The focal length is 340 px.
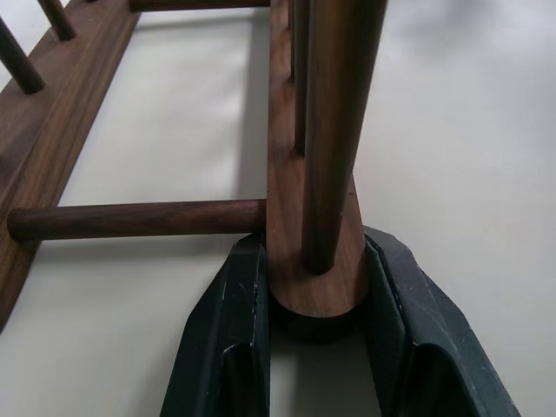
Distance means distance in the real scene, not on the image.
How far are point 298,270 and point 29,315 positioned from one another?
0.076 m

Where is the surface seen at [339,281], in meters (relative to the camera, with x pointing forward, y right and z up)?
(0.076, 0.014, -0.016)

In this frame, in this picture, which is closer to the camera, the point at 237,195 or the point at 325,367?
the point at 325,367

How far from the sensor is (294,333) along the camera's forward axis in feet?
0.266

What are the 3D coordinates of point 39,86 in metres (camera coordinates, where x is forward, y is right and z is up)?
(0.125, -0.088, 0.046)

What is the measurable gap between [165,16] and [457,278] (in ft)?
0.658

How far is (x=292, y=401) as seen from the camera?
78 millimetres

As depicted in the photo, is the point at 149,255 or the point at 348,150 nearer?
the point at 348,150

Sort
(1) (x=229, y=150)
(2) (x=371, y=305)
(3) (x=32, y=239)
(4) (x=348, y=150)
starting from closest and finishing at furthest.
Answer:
(4) (x=348, y=150) < (2) (x=371, y=305) < (3) (x=32, y=239) < (1) (x=229, y=150)

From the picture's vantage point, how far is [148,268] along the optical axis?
3.92 inches

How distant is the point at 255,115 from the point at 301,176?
0.179 feet

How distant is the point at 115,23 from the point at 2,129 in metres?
0.085

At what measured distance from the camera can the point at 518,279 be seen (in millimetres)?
90

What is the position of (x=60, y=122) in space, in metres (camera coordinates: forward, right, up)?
(0.122, -0.079, 0.032)

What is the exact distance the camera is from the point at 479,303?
86mm

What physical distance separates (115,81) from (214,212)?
0.111 meters

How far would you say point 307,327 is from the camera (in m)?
0.076

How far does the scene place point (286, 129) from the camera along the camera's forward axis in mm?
108

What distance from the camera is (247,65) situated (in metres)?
0.161

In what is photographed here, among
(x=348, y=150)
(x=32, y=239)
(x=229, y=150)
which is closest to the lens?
(x=348, y=150)

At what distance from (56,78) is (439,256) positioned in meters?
0.149

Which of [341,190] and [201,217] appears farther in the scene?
[201,217]

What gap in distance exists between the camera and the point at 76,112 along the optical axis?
0.132m
